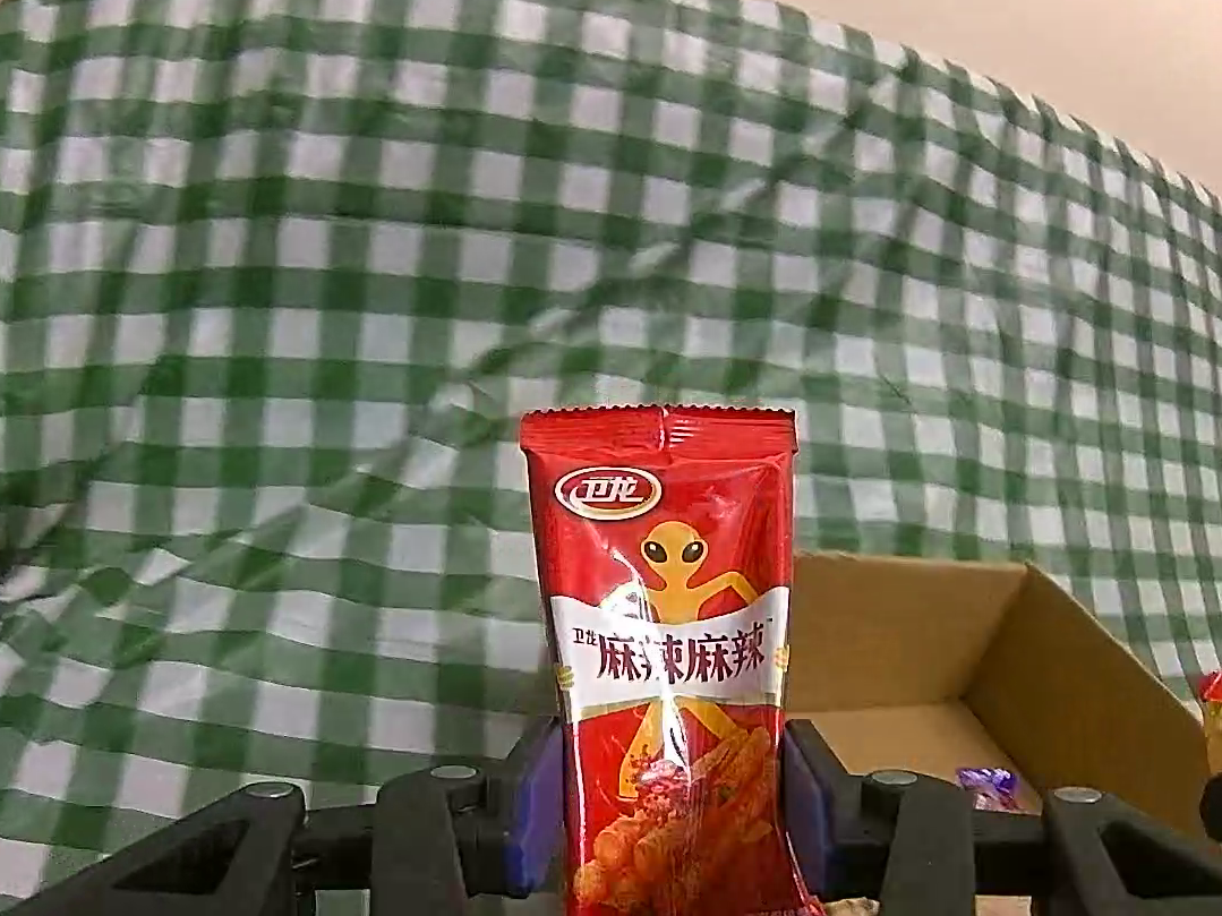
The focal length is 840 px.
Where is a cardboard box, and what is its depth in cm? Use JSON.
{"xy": [937, 668], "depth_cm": 49.5}
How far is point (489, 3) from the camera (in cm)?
49.9
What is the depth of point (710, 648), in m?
0.159
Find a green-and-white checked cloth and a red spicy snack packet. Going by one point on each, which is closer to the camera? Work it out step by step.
Green-and-white checked cloth: at (282, 208), depth ≈ 47.8 cm
Red spicy snack packet: at (659, 510), depth ≈ 16.6 cm
Compare the depths: 16.6 < 47.8
Answer: red spicy snack packet
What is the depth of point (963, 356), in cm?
66.2
